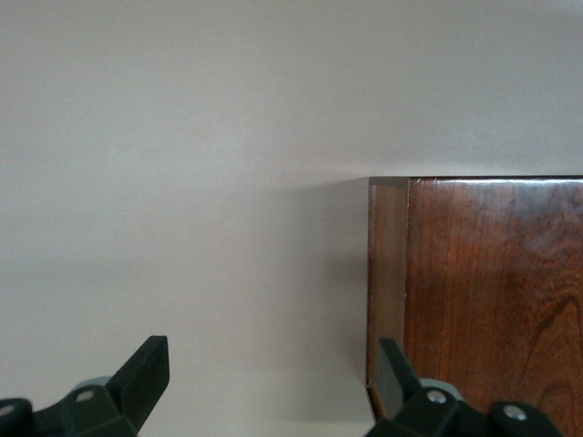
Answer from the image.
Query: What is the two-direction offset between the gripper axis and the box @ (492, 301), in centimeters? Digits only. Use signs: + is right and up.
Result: 20.1, -3.0
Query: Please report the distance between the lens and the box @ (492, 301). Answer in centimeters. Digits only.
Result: 33.8
